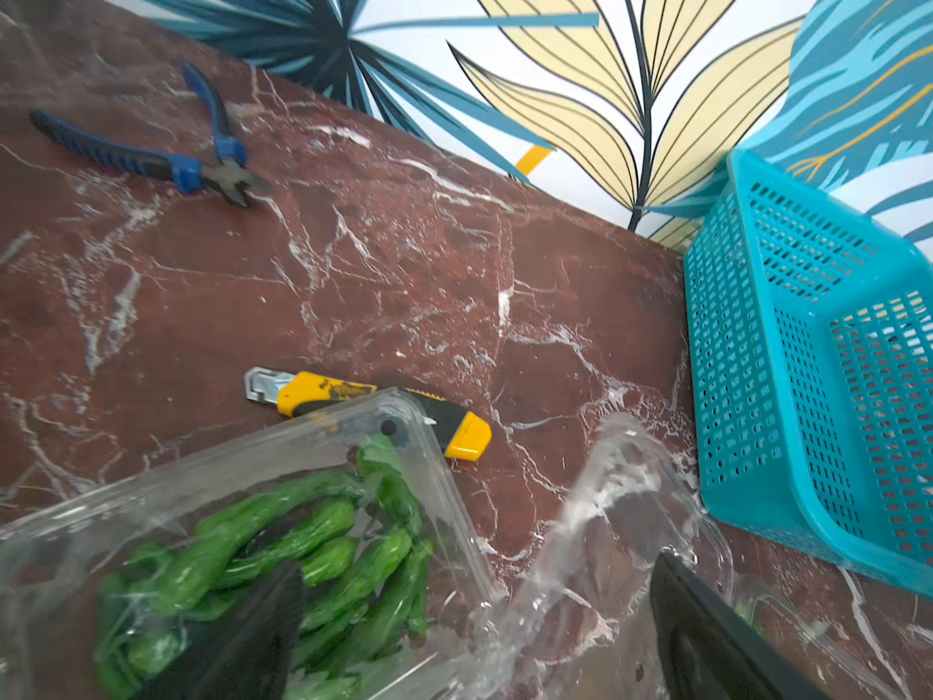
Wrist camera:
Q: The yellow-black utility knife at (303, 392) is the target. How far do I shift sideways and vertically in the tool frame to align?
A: 10.6 centimeters to the left, then 4.3 centimeters down.
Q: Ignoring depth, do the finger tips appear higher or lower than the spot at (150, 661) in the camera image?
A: Higher.
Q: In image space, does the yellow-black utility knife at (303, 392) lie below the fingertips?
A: No.
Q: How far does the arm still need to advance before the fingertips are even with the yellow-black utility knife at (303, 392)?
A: Approx. 14.2 centimeters.
